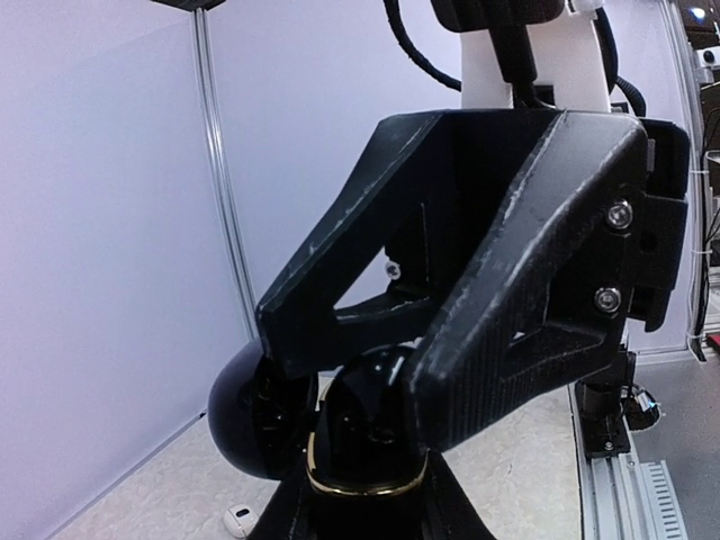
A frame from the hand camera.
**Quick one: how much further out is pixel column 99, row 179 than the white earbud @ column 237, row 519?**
172 millimetres

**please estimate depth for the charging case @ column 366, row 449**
72 millimetres

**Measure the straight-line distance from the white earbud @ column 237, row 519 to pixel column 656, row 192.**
549 millimetres

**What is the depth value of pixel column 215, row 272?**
897 millimetres

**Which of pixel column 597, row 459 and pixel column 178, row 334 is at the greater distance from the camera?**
pixel column 178, row 334

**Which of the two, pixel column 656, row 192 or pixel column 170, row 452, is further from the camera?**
pixel column 170, row 452

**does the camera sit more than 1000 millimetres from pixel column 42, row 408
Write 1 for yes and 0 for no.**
0

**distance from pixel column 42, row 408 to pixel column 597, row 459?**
842 millimetres

